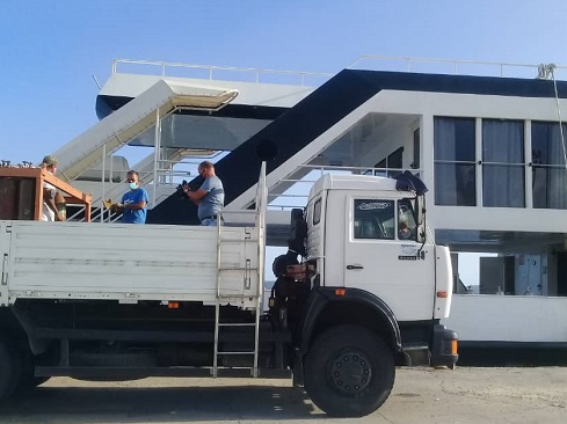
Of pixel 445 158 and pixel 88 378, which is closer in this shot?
pixel 88 378

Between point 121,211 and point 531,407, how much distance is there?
6630mm

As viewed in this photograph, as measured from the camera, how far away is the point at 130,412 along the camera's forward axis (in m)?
7.83

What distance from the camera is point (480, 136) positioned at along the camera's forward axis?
1446cm

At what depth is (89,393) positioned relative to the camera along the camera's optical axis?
9.28 meters

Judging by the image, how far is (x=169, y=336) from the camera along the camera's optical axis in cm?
754

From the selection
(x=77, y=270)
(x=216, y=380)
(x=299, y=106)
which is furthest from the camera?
(x=299, y=106)

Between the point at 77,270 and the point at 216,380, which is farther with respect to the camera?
the point at 216,380

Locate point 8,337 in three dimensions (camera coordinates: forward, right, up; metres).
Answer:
(7.58, -3.38, -1.55)

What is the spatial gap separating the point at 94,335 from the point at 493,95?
1081 centimetres

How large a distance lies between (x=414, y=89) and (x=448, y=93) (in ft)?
2.59

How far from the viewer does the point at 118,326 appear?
7.66 meters

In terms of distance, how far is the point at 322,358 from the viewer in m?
7.56

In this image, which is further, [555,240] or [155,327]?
[555,240]

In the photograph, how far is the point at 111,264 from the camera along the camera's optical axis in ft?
24.1

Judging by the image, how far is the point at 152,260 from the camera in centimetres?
739

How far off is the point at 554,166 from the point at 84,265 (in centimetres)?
1164

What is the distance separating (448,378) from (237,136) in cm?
991

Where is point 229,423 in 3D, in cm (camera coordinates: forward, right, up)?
(729, -65, -252)

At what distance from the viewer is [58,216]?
28.6 ft

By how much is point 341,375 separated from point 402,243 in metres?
1.82

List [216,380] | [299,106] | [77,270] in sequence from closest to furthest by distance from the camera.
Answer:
1. [77,270]
2. [216,380]
3. [299,106]

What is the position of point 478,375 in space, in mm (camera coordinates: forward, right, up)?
(11185, 3558, -2996)
